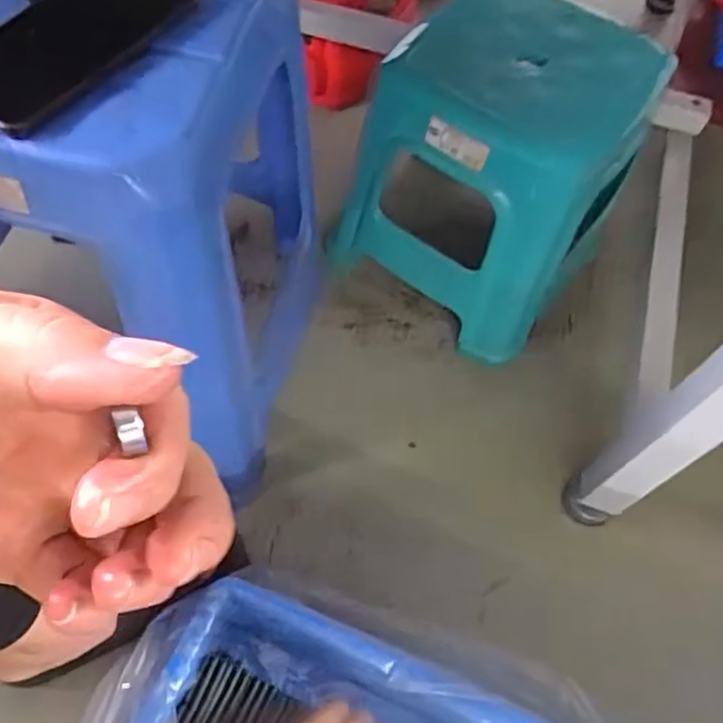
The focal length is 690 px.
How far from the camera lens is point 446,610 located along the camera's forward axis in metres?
0.677

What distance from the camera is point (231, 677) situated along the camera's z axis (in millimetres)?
574

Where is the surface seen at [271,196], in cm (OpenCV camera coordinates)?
(-10.7, -19.2, 81.3)

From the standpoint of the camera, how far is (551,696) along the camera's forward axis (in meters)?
0.609

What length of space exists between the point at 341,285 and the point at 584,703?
0.519 m

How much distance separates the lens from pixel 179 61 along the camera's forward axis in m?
0.432

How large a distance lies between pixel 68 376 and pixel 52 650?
1.609 feet

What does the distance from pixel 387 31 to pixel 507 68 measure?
0.282 m

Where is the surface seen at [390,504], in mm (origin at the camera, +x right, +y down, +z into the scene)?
(31, 156, 749)

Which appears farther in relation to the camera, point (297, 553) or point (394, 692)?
point (297, 553)

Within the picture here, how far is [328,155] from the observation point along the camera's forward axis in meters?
1.151

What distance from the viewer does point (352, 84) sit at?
1019mm

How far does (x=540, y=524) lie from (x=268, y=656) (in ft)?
1.062

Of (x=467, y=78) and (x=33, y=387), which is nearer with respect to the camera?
(x=33, y=387)

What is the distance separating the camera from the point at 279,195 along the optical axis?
80.7 centimetres

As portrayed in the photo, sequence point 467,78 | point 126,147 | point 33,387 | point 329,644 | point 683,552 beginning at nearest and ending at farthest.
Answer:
point 33,387, point 126,147, point 329,644, point 467,78, point 683,552

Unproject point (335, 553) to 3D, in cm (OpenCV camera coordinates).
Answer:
(-2.8, 20.2, 71.7)

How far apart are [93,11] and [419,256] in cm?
44.0

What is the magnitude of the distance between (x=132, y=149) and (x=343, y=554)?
0.471 metres

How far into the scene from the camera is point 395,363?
0.847m

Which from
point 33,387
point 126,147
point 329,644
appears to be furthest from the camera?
point 329,644

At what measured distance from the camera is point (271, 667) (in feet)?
2.094

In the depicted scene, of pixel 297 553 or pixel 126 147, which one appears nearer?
pixel 126 147
